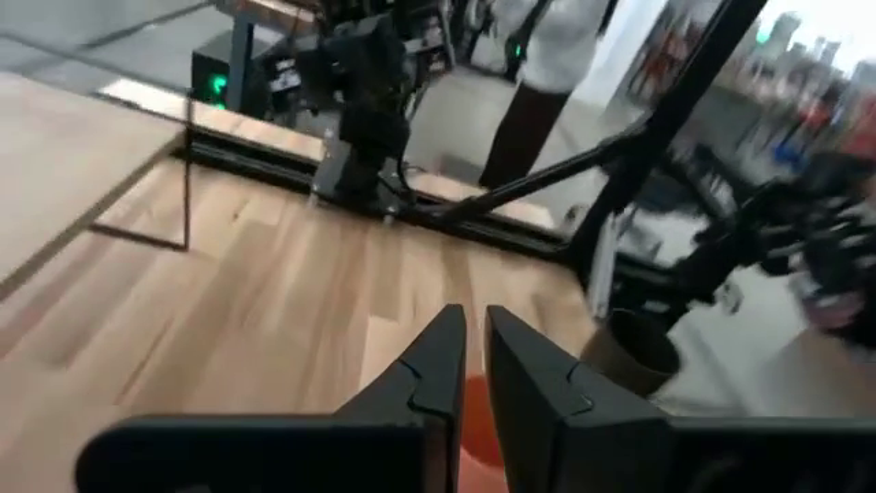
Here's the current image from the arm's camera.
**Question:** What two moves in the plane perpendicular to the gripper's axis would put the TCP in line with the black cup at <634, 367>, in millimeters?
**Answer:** 152 mm to the right, then 164 mm down.

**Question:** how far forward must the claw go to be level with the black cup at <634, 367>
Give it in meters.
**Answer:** 0.22 m.

